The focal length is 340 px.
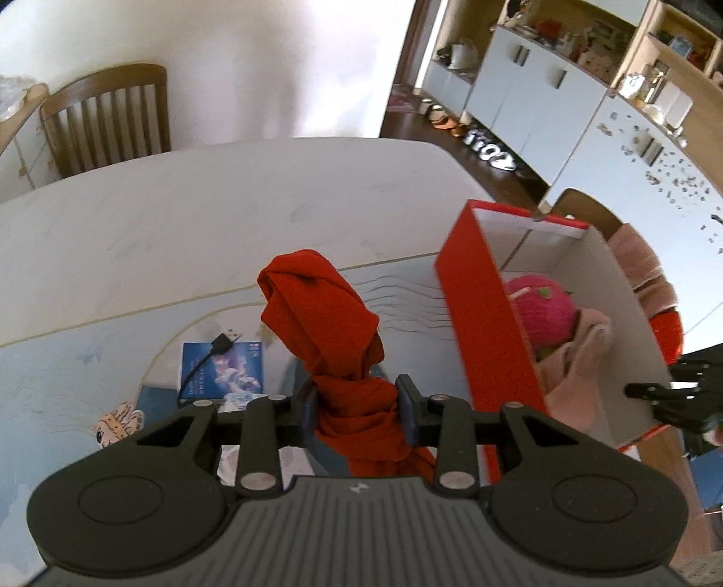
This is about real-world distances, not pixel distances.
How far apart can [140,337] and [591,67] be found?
241.6 centimetres

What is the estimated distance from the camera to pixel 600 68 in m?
1.246

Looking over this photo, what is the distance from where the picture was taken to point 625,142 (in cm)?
122.0

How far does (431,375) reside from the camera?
0.329 meters

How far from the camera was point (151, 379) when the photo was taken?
26.7 centimetres

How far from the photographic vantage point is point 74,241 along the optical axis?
326mm

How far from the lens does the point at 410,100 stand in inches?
100.25

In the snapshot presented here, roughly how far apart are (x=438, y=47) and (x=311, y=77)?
2.075 m

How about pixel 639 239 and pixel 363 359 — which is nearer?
pixel 363 359

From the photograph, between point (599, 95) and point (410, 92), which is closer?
point (599, 95)

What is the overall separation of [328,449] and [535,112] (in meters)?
2.270

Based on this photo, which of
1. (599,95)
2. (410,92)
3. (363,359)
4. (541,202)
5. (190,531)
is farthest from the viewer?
(410,92)

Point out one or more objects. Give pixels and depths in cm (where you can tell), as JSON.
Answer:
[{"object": "small cartoon sticker", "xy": [115, 422], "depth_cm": 21.1}, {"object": "red-and-white cardboard box", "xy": [478, 316], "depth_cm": 30.5}, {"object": "bunched red cloth", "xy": [326, 316], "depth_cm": 13.0}, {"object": "black USB cable", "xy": [217, 345]}, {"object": "blue booklet", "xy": [224, 368], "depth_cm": 26.1}, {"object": "wooden chair", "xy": [108, 121], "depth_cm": 75.0}]

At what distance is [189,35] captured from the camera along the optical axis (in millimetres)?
700

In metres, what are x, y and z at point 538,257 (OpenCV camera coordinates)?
(0.247, -0.059, 0.414)

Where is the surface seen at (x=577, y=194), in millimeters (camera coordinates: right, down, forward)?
(496, -242, 623)

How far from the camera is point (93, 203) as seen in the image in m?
0.365

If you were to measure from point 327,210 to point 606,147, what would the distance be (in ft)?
5.952
